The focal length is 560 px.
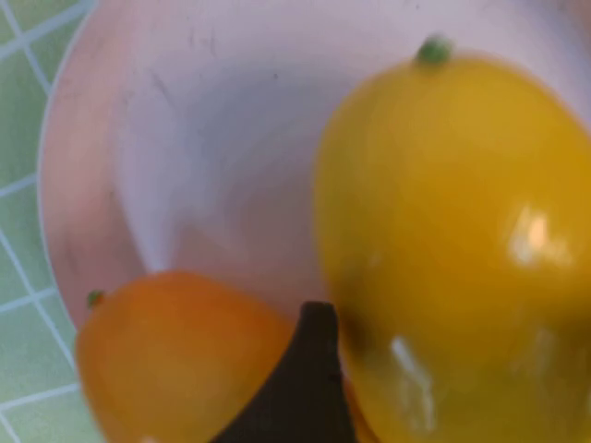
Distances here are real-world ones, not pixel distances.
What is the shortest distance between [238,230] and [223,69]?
51 mm

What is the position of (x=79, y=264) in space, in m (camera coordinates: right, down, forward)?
(-0.071, 0.012, 0.189)

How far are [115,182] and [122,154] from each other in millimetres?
10

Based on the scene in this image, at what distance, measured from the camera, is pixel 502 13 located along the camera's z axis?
0.470 feet

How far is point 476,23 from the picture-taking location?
146 millimetres

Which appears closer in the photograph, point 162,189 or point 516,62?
point 516,62

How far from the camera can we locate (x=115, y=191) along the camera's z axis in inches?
7.45

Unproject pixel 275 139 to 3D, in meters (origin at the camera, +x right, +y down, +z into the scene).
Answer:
(-0.005, -0.027, 0.171)

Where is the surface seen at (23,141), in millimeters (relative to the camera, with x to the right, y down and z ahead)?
(-94, -31, 198)

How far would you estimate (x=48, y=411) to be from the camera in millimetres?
235

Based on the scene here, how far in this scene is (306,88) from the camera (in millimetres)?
163

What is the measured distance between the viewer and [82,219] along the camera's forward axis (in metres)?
0.19

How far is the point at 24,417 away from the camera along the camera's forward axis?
0.24 metres

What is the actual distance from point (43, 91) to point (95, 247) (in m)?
0.06

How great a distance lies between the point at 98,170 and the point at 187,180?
3.0 cm

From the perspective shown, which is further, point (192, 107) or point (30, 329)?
point (30, 329)

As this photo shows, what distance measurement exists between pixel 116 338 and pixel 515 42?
130 mm

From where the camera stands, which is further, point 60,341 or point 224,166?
point 60,341

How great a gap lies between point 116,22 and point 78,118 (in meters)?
0.03

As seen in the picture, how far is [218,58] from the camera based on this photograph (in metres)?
0.17

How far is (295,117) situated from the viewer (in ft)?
0.55
